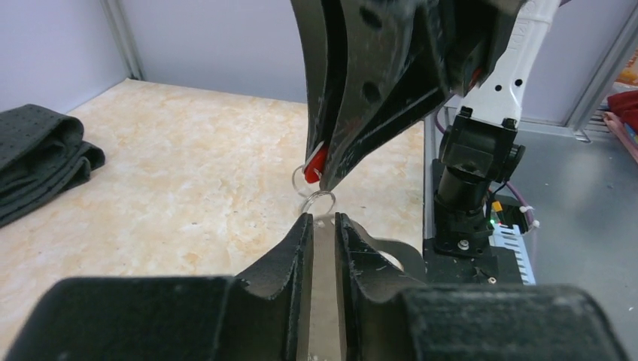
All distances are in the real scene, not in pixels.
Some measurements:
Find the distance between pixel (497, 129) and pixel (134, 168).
Straight line: 52.8cm.
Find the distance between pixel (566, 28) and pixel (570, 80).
Straight line: 10.2cm.
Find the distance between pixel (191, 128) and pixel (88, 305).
Straight line: 64.1cm.
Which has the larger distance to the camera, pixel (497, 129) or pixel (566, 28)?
Pixel (566, 28).
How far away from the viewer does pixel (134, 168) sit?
Roughly 52.4cm from the viewpoint.
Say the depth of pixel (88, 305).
Looks like 3.3cm.
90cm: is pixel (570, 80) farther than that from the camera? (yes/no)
no
